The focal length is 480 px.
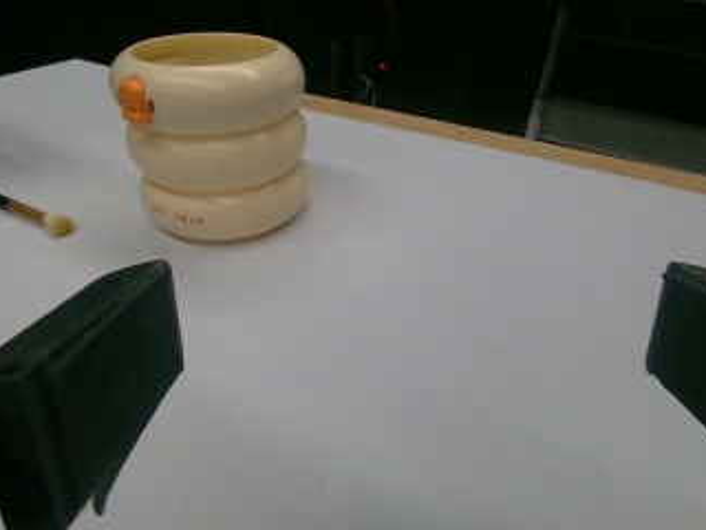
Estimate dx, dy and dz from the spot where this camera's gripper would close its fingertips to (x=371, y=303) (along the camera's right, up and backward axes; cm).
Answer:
(-0.4, -1.3, -13.3)

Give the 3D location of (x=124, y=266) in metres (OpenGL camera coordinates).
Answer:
(-0.125, -0.001, -0.268)

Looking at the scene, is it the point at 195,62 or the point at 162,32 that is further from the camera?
the point at 162,32

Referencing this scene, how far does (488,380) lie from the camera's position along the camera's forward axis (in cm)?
20.5

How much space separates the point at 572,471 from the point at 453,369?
0.198ft

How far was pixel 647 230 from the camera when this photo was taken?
0.306 metres

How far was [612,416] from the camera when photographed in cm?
19.0

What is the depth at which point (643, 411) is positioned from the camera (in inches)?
7.53

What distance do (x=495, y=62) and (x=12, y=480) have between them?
183.1 centimetres

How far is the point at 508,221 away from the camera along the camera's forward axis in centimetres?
31.2

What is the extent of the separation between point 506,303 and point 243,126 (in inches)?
6.37

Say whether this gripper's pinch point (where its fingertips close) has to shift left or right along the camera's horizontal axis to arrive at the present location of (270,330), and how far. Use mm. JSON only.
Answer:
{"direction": "left", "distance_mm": 53}

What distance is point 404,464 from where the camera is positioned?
17.4cm

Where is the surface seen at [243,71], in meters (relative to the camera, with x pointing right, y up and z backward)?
(-0.053, 0.094, -0.235)

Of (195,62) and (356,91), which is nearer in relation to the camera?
(195,62)

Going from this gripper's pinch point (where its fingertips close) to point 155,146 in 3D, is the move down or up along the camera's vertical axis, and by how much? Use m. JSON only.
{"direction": "up", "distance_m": 0.067}

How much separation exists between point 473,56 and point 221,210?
1583 millimetres

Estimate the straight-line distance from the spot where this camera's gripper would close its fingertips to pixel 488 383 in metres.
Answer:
0.112

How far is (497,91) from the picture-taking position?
1679 mm

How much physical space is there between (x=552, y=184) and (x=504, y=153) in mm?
63

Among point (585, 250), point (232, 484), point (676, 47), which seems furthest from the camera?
point (676, 47)

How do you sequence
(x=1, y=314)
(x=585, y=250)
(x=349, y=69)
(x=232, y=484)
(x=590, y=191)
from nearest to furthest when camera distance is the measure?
(x=232, y=484) → (x=1, y=314) → (x=585, y=250) → (x=590, y=191) → (x=349, y=69)

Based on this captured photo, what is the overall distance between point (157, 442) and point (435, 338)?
0.407 feet

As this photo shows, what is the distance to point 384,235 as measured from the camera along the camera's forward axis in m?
0.297

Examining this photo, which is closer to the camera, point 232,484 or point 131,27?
point 232,484

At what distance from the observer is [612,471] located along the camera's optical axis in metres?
0.170

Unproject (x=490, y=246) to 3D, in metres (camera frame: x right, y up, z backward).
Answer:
(0.084, 0.011, -0.288)
